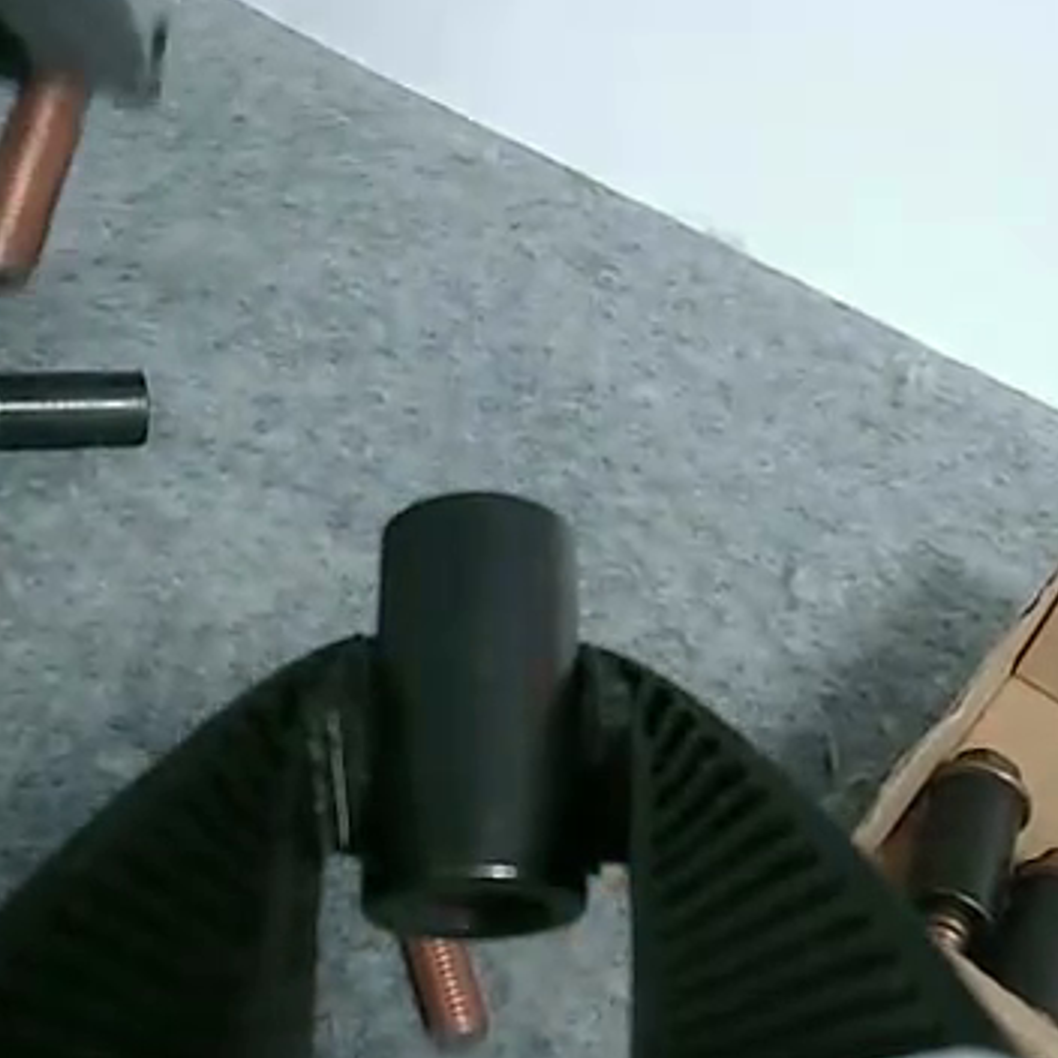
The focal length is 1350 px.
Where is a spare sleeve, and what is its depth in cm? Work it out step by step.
Pixel: (73, 407)
Endpoints: (69, 371), (69, 449)
Apparent size = 449 − 371 = 78 px
True size ≈ 1.8 cm
Distance = focal length × true size ÷ apparent size = 1350 × 1.8 ÷ 78 = 31.2 cm
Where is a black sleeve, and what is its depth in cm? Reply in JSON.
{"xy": [479, 602], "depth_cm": 12.8}
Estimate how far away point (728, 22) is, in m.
0.467
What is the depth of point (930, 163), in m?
0.452
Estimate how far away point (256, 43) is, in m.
0.535
